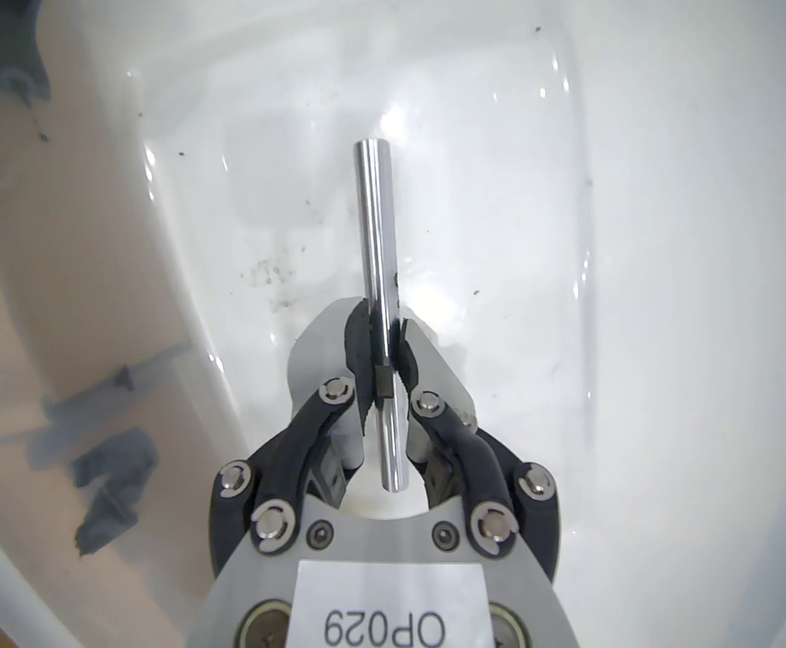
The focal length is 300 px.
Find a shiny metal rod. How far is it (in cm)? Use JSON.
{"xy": [374, 244], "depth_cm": 11.0}
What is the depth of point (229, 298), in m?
0.13
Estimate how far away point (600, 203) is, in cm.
11.8
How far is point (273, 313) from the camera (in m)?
0.13
